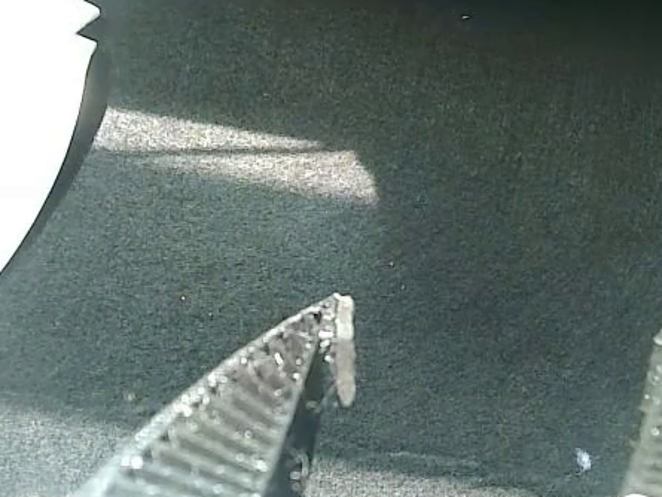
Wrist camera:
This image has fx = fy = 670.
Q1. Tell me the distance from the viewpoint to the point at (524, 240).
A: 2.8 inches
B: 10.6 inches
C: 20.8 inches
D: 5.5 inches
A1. B

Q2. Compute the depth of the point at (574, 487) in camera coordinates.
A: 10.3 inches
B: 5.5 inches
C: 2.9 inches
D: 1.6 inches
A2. A

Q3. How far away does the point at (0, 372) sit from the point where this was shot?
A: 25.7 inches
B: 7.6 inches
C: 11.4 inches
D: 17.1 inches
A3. C

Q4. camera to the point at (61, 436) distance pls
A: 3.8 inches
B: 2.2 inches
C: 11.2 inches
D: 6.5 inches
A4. C

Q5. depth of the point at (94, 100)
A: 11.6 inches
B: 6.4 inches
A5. A

